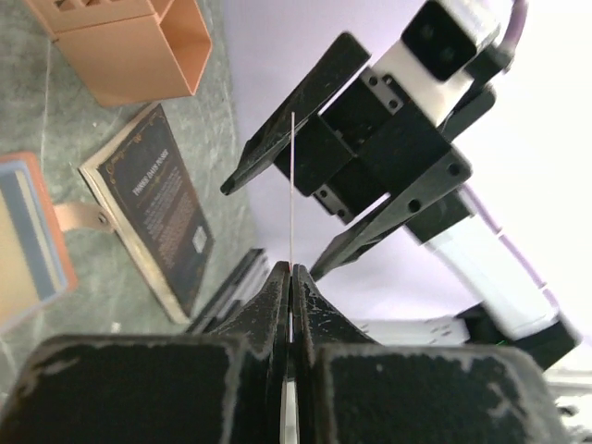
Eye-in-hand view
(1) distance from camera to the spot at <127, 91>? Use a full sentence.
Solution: Looking through the camera, the spot at <127, 91> is about 305 millimetres away.
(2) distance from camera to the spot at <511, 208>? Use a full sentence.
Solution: Looking through the camera, the spot at <511, 208> is about 658 millimetres away.
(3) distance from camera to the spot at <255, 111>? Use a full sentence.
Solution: Looking through the camera, the spot at <255, 111> is about 710 millimetres away.
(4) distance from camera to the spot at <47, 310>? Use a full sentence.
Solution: Looking through the camera, the spot at <47, 310> is about 258 millimetres away.
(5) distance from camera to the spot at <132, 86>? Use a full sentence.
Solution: Looking through the camera, the spot at <132, 86> is about 301 millimetres away.
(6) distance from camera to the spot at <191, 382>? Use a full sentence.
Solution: Looking through the camera, the spot at <191, 382> is about 37 millimetres away.
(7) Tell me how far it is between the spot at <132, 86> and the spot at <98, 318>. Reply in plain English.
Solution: Straight-line distance, the spot at <132, 86> to the spot at <98, 318>: 198 millimetres.
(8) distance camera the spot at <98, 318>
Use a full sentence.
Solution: The spot at <98, 318> lies at roughly 306 millimetres from the camera.
